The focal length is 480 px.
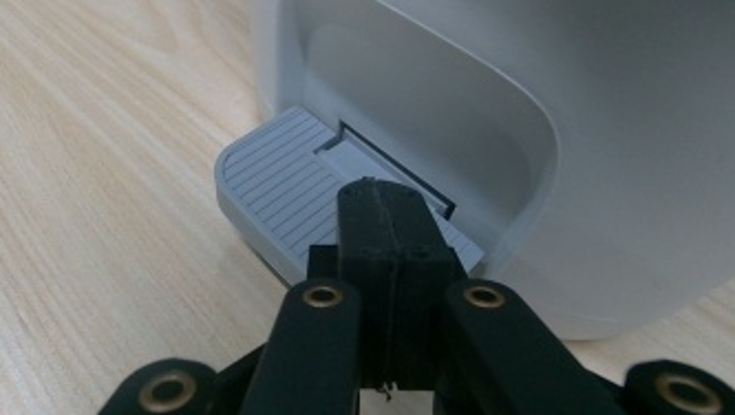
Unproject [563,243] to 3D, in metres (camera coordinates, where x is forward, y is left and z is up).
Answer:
(0.102, -0.040, -0.007)

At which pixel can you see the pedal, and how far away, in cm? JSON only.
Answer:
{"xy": [279, 184], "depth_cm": 10.9}

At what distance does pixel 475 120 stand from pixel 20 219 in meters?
0.132

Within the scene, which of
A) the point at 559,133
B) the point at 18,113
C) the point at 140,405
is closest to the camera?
the point at 140,405

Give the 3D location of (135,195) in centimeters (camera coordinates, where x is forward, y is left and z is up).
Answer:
(14.7, 7.3, 0.4)

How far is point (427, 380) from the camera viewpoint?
0.077 m

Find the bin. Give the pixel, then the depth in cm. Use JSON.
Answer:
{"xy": [574, 80], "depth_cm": 7.3}

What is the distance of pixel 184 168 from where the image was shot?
0.156 m

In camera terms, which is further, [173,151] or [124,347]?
[173,151]

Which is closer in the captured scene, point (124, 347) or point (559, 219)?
point (559, 219)

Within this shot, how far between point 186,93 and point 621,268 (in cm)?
15.4

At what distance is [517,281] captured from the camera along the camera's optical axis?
0.367 ft

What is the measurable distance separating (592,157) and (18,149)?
0.168m

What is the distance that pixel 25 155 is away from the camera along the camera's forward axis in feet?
0.488

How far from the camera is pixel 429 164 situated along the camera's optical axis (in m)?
0.117

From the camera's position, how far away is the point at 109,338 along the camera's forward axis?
11.9 cm

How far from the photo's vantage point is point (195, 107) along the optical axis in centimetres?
17.5

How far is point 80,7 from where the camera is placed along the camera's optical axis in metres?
0.201

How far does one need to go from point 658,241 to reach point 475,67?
49 mm
